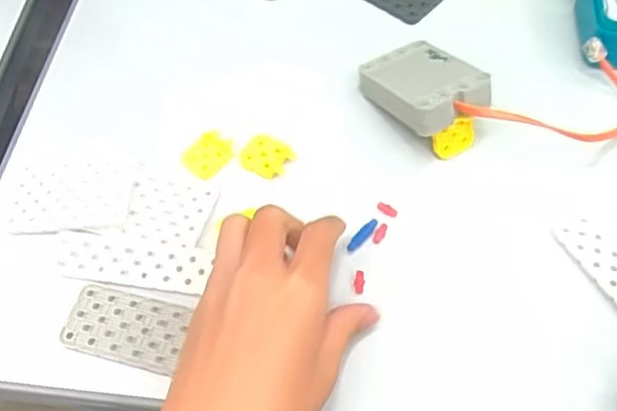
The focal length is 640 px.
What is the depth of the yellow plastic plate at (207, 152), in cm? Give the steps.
Endpoints: (225, 137), (190, 173)
True size ≈ 3.1 cm
Size in the image = √((225 − 190)² + (173 − 137)²) = 50 px
Distance = focal length × true size ÷ size in the image = 640 × 3.1 ÷ 50 = 39.7 cm
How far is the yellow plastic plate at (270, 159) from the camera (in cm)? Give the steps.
Endpoints: (241, 149), (284, 171)
True size ≈ 3.0 cm
Size in the image = √((284 − 241)² + (171 − 149)²) = 48 px
Distance = focal length × true size ÷ size in the image = 640 × 3.0 ÷ 48 = 40.0 cm
